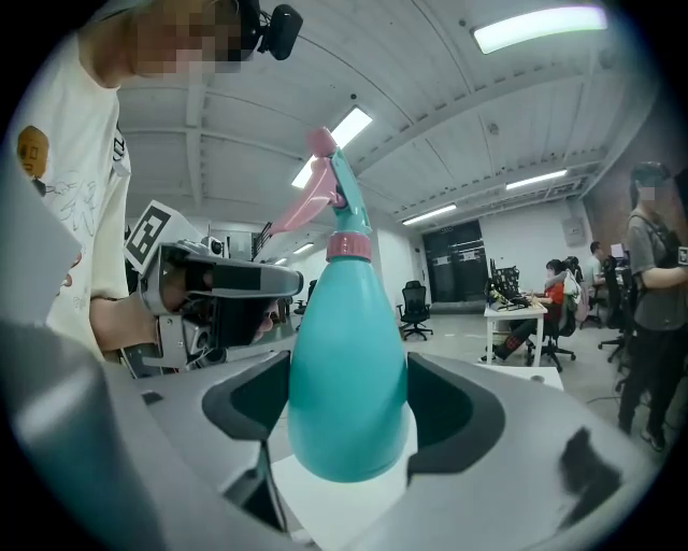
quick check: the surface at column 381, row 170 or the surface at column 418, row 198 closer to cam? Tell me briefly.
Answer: It looks like the surface at column 381, row 170 is nearer.
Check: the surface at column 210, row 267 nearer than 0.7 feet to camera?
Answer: Yes.
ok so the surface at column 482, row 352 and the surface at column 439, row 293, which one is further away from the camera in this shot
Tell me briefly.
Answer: That's the surface at column 439, row 293.
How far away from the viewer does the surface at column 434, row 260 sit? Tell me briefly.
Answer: It's roughly 16.5 feet from the lens.
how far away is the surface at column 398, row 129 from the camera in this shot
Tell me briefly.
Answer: 4.8 feet.
